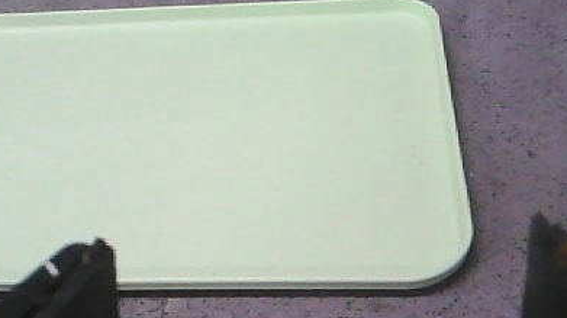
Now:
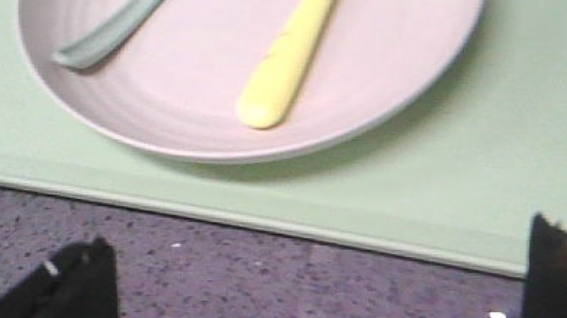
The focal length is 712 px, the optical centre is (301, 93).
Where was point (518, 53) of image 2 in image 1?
[330, 141]
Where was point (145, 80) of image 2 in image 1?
[28, 195]
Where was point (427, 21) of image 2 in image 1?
[261, 127]
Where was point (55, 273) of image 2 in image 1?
on the gripper
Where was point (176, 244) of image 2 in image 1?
hidden
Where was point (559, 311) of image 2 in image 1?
on the gripper
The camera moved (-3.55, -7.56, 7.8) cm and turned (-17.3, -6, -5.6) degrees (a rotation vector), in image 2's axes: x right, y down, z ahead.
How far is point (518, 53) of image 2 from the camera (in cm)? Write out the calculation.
Same point in image 1: (330, 141)
Lens distortion: small
Without the rotation = (330, 141) rotated by (17.3, 6, 5.6) degrees = (413, -71)
Parallax in y = -71 - 53 = -124 px
Pixels from centre = -71 - 93 = -164 px
Depth = (focal length × move down - pixels from centre × move ahead) / parallax = (712 × (-7.56) - (-164) × 7.8) / (-124) = (-5382.72 - (-1279.2)) / (-124) = -4103.52 / (-124) = 33.1 cm
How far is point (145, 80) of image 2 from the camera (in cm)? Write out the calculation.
Same point in image 1: (28, 195)
Lens distortion: small
Without the rotation = (28, 195) rotated by (17.3, 6, 5.6) degrees = (111, -44)
Parallax in y = -44 - 80 = -124 px
Pixels from centre = -44 - 93 = -137 px
Depth = (focal length × move down - pixels from centre × move ahead) / parallax = (712 × (-7.56) - (-137) × 7.8) / (-124) = (-5382.72 - (-1068.6)) / (-124) = -4314.12 / (-124) = 34.8 cm
